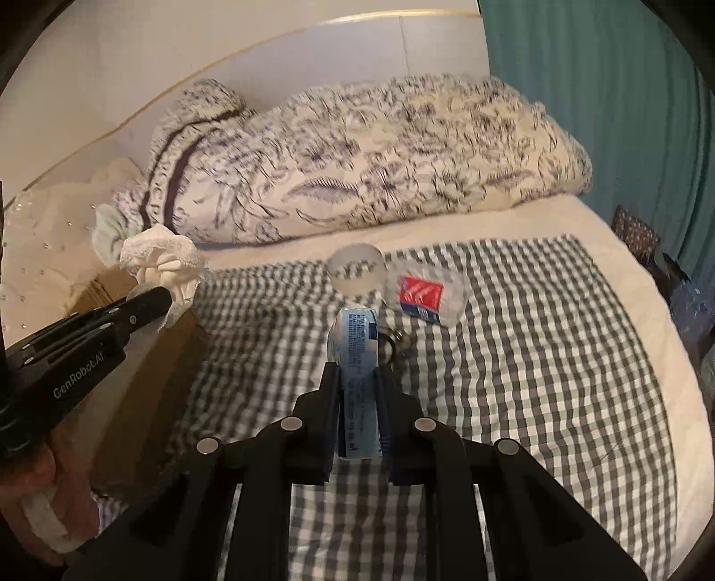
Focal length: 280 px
the floss-pick bag at (422,293) behind the cloth at (160,263) (depth)	136 mm.
camera range to the light blue tissue pack at (355,352)	122 mm.
camera-to-floral duvet at (380,166) distance	450 mm.
farther from lens, the surface at (356,523) or the surface at (273,295)	The surface at (273,295).
the surface at (438,189) depth estimate	445 mm.
lens-to-surface at (556,348) distance	245 mm.
spatial distance the floral duvet at (380,166) to the floss-pick bag at (422,293)	285 mm.
the surface at (308,499) farther than the surface at (350,337) by	68 mm.
